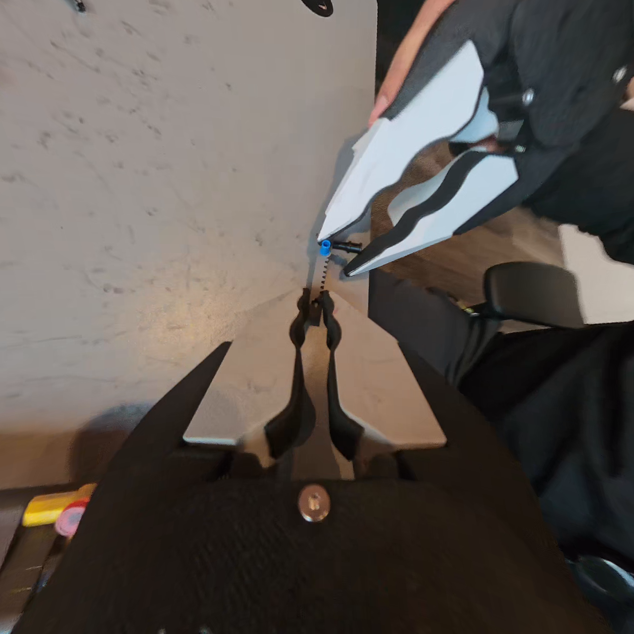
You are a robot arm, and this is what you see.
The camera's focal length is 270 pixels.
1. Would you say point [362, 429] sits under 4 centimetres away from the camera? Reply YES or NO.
NO.
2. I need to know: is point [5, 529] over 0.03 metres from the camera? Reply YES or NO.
YES.
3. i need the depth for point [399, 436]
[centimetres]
7 centimetres.
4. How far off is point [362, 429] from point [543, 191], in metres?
0.31 metres.
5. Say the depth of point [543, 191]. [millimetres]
252 millimetres.
